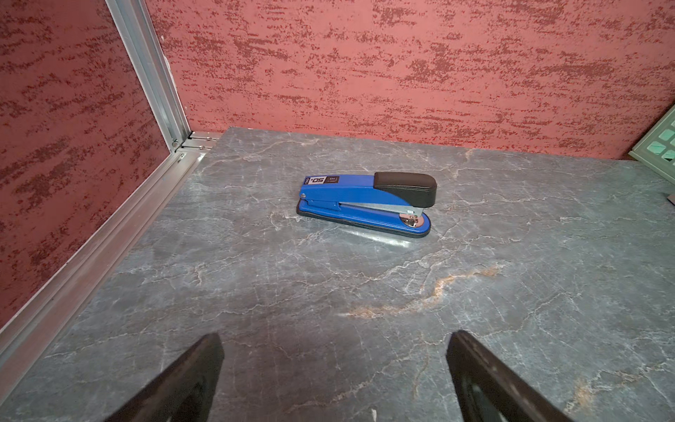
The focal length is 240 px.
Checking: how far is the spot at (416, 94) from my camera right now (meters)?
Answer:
About 0.396 meters from the camera.
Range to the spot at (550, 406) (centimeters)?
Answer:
It's 6.0 centimeters away.
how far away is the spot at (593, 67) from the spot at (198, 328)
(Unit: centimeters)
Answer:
Around 61.3 centimeters, point to point.
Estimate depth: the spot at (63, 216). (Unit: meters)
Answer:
It's 0.267 meters away.
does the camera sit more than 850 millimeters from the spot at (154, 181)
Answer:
No.
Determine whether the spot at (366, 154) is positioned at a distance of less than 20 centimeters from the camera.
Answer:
No.
